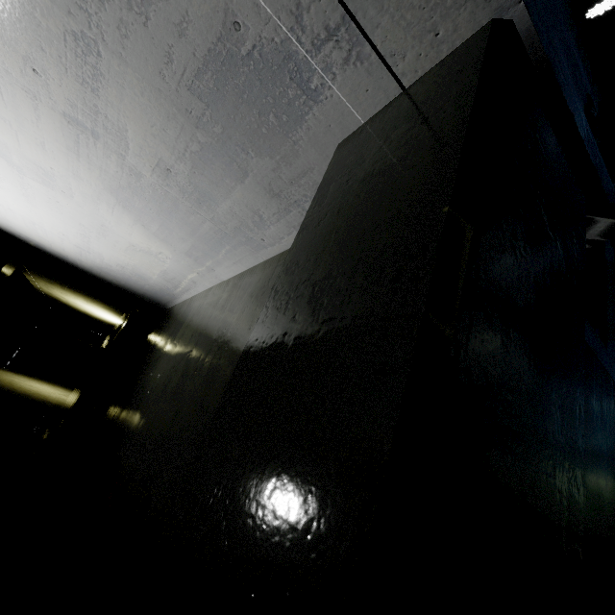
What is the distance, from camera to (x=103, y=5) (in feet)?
5.48

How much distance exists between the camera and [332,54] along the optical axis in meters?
1.49

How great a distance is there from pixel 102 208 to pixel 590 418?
5665mm

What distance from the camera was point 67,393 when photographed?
13.3 m

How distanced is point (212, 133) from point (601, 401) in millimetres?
4081

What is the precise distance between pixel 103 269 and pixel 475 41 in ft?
24.4

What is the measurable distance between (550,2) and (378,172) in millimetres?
4395

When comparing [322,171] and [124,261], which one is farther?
[124,261]

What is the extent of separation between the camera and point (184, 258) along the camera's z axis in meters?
4.48

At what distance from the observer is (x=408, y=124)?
128 cm

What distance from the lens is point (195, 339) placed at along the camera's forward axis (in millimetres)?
4133

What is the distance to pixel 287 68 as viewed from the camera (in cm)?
162

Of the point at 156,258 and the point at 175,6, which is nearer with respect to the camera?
the point at 175,6

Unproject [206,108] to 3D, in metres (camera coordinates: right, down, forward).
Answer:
(-0.67, -1.31, 2.03)

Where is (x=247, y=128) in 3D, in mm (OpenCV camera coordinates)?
(-401, -1195, 2051)

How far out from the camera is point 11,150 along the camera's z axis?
11.3ft

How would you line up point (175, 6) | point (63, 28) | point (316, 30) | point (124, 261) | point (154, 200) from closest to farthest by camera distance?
point (316, 30), point (175, 6), point (63, 28), point (154, 200), point (124, 261)

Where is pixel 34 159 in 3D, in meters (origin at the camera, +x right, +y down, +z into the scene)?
(-3.07, -1.66, 3.46)

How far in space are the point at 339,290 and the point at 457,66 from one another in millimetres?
1026

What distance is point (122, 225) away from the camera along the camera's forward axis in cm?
419

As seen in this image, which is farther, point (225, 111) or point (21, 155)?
point (21, 155)

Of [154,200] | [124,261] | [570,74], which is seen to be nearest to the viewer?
[154,200]

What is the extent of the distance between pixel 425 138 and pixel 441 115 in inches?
3.9
